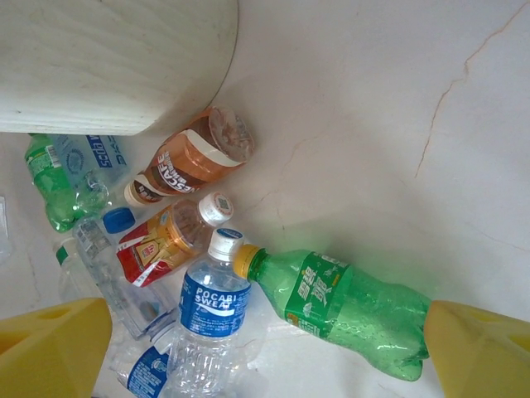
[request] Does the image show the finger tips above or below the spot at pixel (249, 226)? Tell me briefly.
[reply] The finger tips appear below the spot at pixel (249, 226) in the image.
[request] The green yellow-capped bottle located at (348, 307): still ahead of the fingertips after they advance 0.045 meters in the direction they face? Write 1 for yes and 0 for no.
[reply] 1
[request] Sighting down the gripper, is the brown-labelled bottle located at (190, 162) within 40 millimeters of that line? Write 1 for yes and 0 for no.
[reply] 0
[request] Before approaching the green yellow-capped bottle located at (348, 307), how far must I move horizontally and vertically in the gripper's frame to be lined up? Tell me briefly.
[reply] Move 5.7 centimeters right and 9.6 centimeters down.
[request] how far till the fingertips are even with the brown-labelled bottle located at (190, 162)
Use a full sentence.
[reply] The brown-labelled bottle located at (190, 162) lies ahead of the gripper tips, along the gripper axis, by 19.2 centimeters.
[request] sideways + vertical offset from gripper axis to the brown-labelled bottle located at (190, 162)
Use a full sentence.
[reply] It's 6.5 centimeters left and 2.4 centimeters down in the gripper's frame.
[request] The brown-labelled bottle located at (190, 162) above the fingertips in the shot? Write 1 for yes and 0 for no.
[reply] 1.
